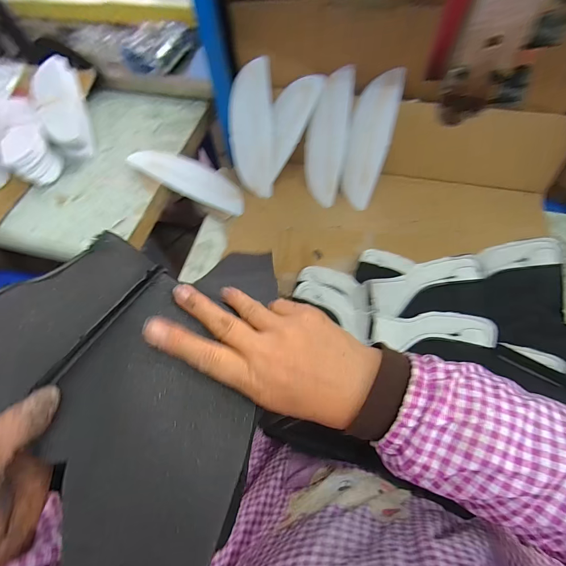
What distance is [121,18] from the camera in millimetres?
823

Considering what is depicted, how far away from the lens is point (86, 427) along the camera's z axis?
0.640ft

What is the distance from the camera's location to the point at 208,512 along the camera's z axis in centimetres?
17.5

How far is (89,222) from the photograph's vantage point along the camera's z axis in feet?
1.808

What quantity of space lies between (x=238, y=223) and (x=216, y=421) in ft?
1.436

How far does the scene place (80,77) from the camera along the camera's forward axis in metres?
0.685

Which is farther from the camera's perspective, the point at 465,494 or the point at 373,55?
the point at 373,55

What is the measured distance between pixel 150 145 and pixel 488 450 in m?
0.690

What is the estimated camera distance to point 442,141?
2.428ft

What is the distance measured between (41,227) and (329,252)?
1.602ft

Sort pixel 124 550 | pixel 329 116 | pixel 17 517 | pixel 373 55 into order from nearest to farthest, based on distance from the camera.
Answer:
pixel 124 550, pixel 17 517, pixel 373 55, pixel 329 116

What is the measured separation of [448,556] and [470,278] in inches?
10.78

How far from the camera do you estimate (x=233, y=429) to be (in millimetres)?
204

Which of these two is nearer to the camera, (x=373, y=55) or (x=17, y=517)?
(x=17, y=517)

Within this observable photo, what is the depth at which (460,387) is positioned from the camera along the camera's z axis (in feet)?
0.708

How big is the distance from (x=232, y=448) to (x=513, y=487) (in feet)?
0.556

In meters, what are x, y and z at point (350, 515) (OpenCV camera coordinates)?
(0.060, 0.207, 0.291)

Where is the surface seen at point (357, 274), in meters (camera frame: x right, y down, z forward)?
(0.111, -0.012, 0.489)

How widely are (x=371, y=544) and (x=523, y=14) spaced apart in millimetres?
377

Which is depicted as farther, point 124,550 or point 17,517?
point 17,517

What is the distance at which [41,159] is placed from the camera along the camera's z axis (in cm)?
59.1

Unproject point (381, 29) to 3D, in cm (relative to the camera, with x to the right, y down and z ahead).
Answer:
(14.2, -36.7, 47.3)

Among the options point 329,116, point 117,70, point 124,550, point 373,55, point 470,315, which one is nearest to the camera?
point 124,550
